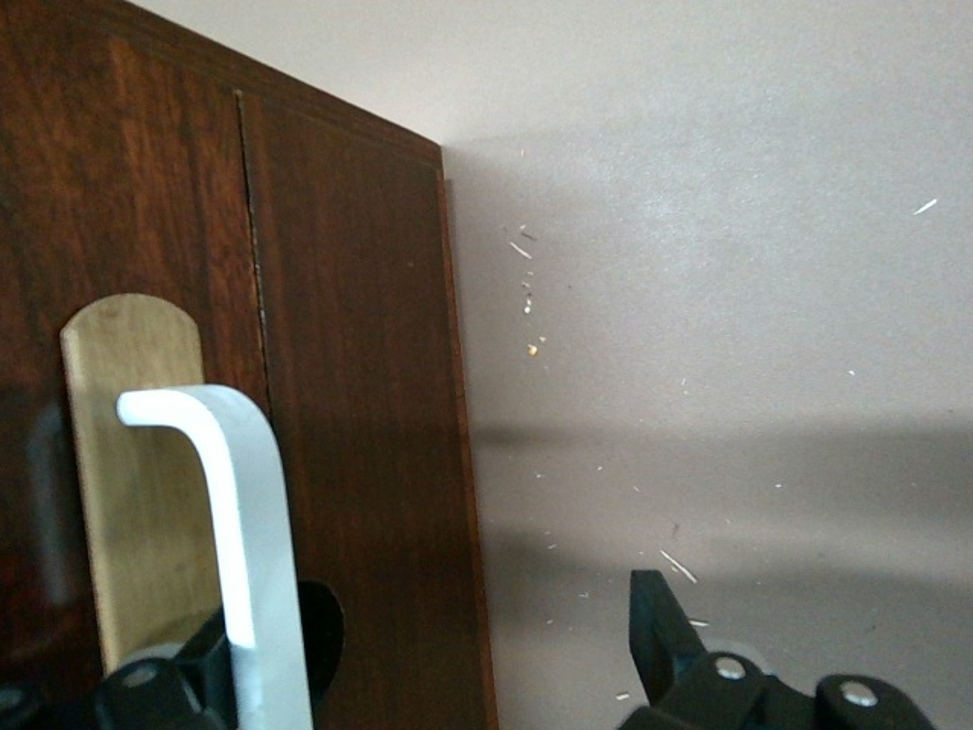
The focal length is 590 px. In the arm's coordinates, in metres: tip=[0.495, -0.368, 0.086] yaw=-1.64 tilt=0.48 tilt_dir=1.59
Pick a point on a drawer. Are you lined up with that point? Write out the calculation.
Drawer: pixel (169, 304)
Where the gripper would land: (572, 491)
Gap right in the image: about -0.048 m
Gap up in the image: about 0.082 m
Image right, in the arm's axes = (cos(yaw), sin(yaw)) = (cos(-1.64), sin(-1.64)) = (-0.069, -0.998)
Image up, in the arm's axes = (-sin(yaw), cos(yaw)) = (0.998, -0.069)
Move = gap right * image right + gap up * image up = -0.048 * (-0.069, -0.998) + 0.082 * (0.998, -0.069) = (0.085, 0.042) m
New position = tip + move = (0.495, -0.368) + (0.085, 0.042) = (0.580, -0.326) m
Length of the move = sqrt(0.085^2 + 0.042^2) = 0.095 m
Lined up (within 0.02 m)? 0.095 >= 0.02, so no
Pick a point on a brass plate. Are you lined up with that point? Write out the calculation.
Brass plate: pixel (128, 455)
Where the gripper would land: (572, 491)
Gap right in the image: about -0.043 m
Gap up in the image: about 0.050 m
Image right, in the arm's axes = (cos(yaw), sin(yaw)) = (cos(-1.64), sin(-1.64)) = (-0.069, -0.998)
Image up, in the arm's axes = (-sin(yaw), cos(yaw)) = (0.998, -0.069)
Move = gap right * image right + gap up * image up = -0.043 * (-0.069, -0.998) + 0.050 * (0.998, -0.069) = (0.053, 0.039) m
New position = tip + move = (0.495, -0.368) + (0.053, 0.039) = (0.548, -0.329) m
Length of the move = sqrt(0.053^2 + 0.039^2) = 0.066 m
Lined up (within 0.02 m)? 0.066 >= 0.02, so no
